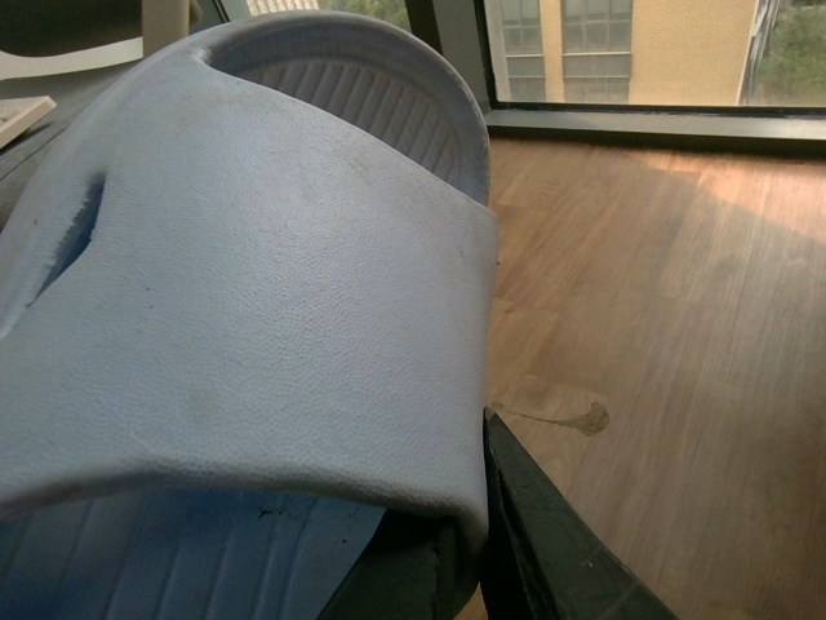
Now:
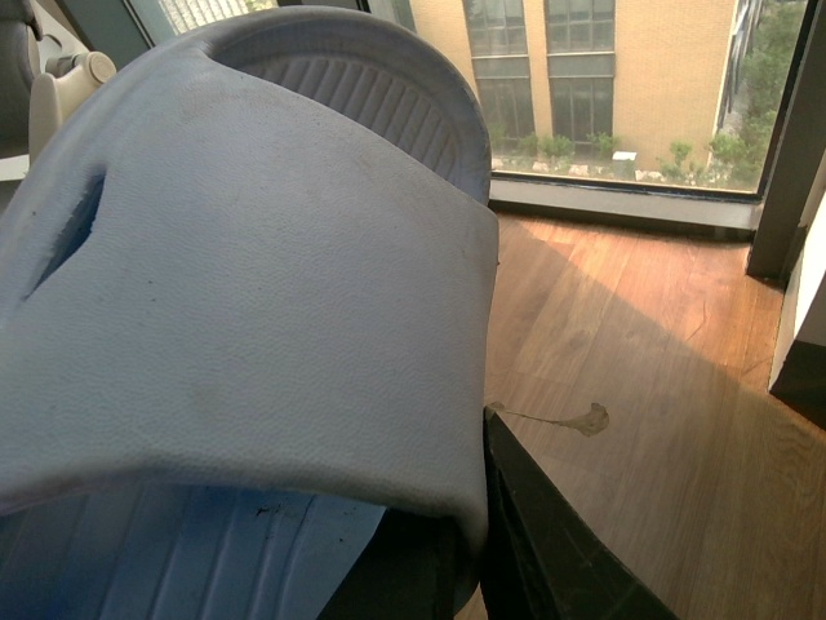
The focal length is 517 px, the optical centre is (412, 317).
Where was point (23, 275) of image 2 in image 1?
moved
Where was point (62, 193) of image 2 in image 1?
moved
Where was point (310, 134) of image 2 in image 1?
moved
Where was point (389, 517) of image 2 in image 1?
on the gripper
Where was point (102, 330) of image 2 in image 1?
moved
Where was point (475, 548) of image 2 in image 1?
on the gripper
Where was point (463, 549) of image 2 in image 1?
on the gripper
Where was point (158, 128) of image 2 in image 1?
moved
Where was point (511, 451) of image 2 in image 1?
on the gripper
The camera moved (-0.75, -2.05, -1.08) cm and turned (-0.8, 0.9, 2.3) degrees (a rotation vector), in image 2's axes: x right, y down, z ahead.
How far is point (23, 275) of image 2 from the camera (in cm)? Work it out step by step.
Same point in image 1: it moved, so can't triangulate
Depth by eye ≈ 7.2 cm
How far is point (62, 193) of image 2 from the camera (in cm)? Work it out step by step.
Same point in image 1: it moved, so can't triangulate
Depth by eye ≈ 7.8 cm
